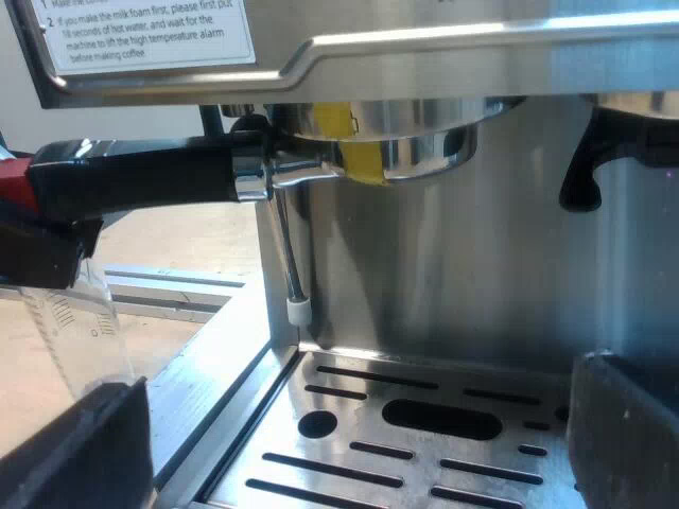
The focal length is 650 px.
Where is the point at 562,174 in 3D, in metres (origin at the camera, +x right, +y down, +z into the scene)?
(0.090, -0.039, 0.273)

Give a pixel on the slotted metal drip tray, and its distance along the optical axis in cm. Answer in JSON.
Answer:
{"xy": [424, 424], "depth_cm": 30.1}

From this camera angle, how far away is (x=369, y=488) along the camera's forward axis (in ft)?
0.889

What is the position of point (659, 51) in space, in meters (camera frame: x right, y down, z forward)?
(0.066, -0.046, 0.140)

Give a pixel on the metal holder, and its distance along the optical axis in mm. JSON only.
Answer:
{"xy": [393, 148], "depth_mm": 216}

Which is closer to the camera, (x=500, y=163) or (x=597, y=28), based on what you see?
(x=597, y=28)

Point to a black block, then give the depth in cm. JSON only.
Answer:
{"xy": [42, 249], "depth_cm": 25.6}

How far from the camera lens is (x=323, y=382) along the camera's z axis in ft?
1.101

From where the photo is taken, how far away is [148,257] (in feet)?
2.071

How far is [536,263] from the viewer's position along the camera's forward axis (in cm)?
29.5

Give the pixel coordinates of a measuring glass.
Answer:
(85, 329)

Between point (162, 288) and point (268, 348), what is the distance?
17.6 centimetres

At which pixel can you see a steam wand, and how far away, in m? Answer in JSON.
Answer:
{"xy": [292, 267], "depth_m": 0.336}

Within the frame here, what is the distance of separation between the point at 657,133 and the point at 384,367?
18.4 cm

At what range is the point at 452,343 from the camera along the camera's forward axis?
0.331 metres

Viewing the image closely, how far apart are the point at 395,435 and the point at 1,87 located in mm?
1305

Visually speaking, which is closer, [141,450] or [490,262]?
[141,450]

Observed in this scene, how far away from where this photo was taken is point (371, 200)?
31.0 centimetres

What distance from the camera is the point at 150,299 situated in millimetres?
531

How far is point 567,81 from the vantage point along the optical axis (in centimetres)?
15.0

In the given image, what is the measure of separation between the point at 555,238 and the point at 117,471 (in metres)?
0.236

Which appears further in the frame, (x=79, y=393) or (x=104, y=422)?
(x=79, y=393)
